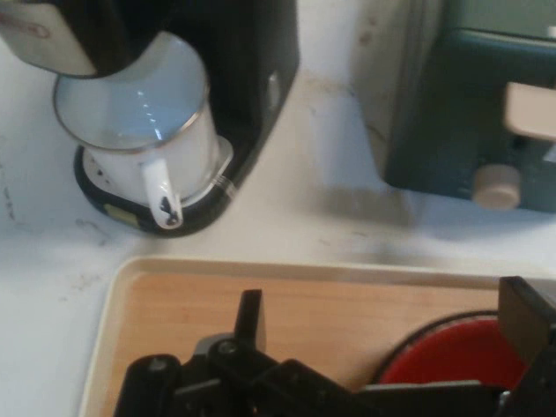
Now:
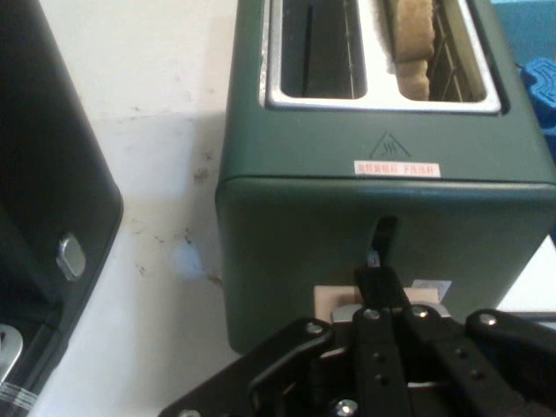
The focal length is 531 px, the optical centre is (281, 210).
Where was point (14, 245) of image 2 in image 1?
[248, 71]
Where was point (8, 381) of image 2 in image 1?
[224, 175]
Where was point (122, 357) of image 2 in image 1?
[297, 175]
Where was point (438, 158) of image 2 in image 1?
out of view
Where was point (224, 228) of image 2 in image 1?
[430, 71]
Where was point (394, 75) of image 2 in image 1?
out of view
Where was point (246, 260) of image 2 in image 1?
[435, 100]
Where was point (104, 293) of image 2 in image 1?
[283, 125]
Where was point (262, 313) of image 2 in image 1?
[426, 150]
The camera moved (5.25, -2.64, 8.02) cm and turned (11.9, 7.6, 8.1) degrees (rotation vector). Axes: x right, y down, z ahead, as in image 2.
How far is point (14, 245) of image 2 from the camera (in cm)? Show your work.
Same point in image 1: (248, 71)
Lens distortion: small
Corrected for the turn = (248, 71) rotated by (-11.9, -7.6, -8.1) degrees = (167, 193)
Disparity in x = 167 - 14 = 153 px
Pixels from centre = 167 - 281 = -114 px
Depth = (focal length × move right - pixels from centre × move ahead) / disparity = (531 × 5.25 - (-114) × 8.02) / 153 = (2787.75 - (-914.28)) / 153 = 3702.03 / 153 = 24.2 cm
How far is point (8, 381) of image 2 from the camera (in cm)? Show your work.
Same point in image 1: (224, 175)
Lens distortion: small
Corrected for the turn = (224, 175) rotated by (-11.9, -7.6, -8.1) degrees = (154, 300)
Disparity in x = 154 - 8 = 146 px
Pixels from centre = 154 - 281 = -127 px
Depth = (focal length × move right - pixels from centre × move ahead) / disparity = (531 × 5.25 - (-127) × 8.02) / 146 = (2787.75 - (-1018.54)) / 146 = 3806.29 / 146 = 26.1 cm
